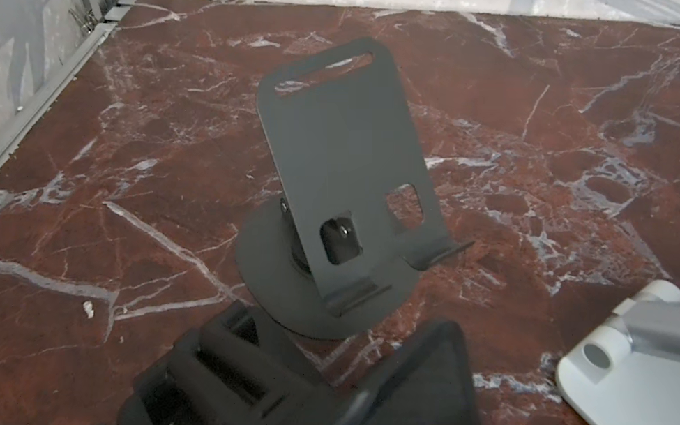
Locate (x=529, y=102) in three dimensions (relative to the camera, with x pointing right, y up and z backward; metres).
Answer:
(0.114, 0.065, -0.317)

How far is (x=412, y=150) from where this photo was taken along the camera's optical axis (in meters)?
0.19

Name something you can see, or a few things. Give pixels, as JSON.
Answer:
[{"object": "black phone stand", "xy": [351, 412]}]

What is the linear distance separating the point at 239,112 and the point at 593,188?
0.20m

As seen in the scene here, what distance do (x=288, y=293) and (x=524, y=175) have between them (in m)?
0.15

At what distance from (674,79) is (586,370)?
0.23 meters

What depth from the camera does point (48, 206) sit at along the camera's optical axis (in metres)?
0.23

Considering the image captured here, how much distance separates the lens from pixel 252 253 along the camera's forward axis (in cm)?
22.5

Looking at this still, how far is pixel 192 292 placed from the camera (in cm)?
21.0

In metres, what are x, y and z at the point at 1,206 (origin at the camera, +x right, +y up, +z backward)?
(-0.188, 0.003, -0.231)

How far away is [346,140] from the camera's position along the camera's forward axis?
0.17 m

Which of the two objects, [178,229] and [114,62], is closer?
[178,229]

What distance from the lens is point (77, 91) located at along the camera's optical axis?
29.9 cm

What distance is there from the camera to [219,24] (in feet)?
1.20

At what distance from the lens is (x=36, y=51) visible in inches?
14.65

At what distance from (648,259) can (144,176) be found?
0.25 meters

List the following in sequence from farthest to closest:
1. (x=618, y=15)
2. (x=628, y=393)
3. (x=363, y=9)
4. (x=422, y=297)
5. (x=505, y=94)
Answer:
(x=618, y=15)
(x=363, y=9)
(x=505, y=94)
(x=422, y=297)
(x=628, y=393)

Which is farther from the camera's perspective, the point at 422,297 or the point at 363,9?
the point at 363,9
